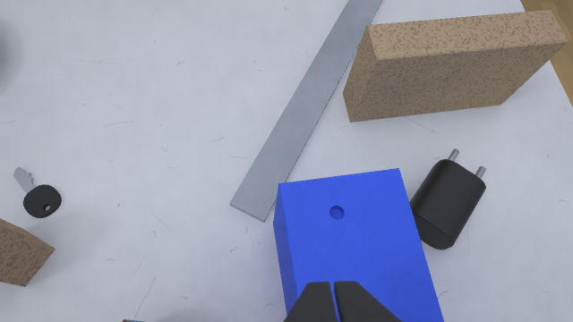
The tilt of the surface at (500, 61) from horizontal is 90 degrees.
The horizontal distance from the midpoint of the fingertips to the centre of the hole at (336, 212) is 4.2 centimeters.
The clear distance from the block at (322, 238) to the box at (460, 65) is 6.3 centimeters.
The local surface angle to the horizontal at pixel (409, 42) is 0 degrees.
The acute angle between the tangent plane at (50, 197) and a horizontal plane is 0 degrees.
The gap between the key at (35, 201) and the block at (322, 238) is 12.7 centimeters.
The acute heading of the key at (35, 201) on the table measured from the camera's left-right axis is 47 degrees.
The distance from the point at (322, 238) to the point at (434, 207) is 8.9 centimeters.
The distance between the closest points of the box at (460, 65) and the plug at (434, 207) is 3.4 centimeters.
